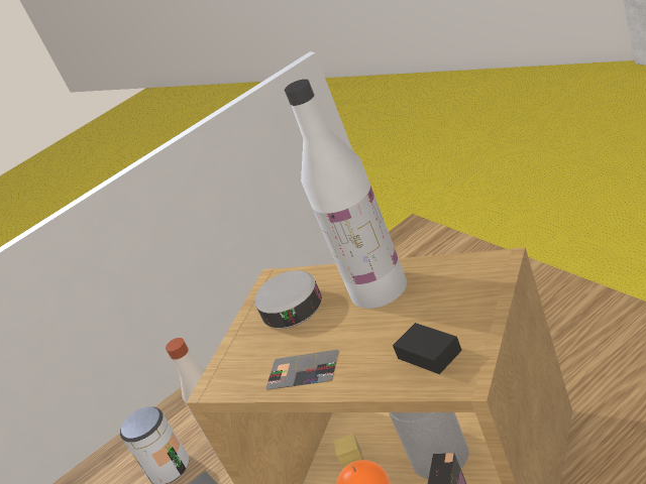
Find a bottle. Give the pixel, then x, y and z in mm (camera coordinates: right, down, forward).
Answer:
[345,207], at (27, -41, 1075)

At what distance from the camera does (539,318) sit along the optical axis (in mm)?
1180

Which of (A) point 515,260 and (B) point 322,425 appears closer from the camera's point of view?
(A) point 515,260

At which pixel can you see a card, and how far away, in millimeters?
(303,369), 1103 millimeters

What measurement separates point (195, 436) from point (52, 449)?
1.190ft

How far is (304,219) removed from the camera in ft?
6.315

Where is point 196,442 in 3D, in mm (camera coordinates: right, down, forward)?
(-212, 336, 1527)

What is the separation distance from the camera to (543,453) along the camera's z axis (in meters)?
1.139

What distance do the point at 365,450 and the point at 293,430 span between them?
4.51 inches

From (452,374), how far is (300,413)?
1.311 ft

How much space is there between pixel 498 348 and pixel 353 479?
0.324 meters

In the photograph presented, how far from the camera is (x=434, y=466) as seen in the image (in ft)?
3.888

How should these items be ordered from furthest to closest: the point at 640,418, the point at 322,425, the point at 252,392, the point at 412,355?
the point at 322,425 > the point at 640,418 > the point at 252,392 > the point at 412,355

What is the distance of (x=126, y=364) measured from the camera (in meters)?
1.776

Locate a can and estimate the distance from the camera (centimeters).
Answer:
[288, 299], 117.3 centimeters

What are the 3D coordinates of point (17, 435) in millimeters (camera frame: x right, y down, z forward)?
(-566, 358, 1685)

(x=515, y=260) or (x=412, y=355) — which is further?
(x=515, y=260)

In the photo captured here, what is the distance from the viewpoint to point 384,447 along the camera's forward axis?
1.342 meters

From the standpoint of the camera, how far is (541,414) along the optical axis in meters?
1.147

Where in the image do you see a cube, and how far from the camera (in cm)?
(347, 450), 131.6 cm

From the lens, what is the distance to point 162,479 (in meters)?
1.457
